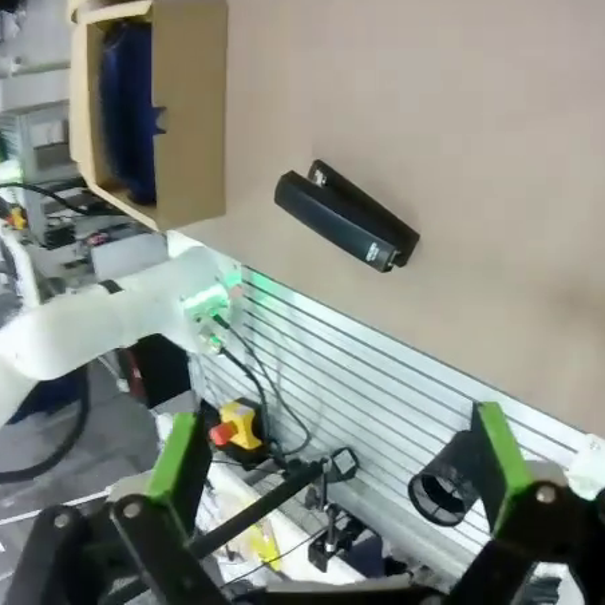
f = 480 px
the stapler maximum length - 11.9 cm
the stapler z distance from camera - 36.2 cm
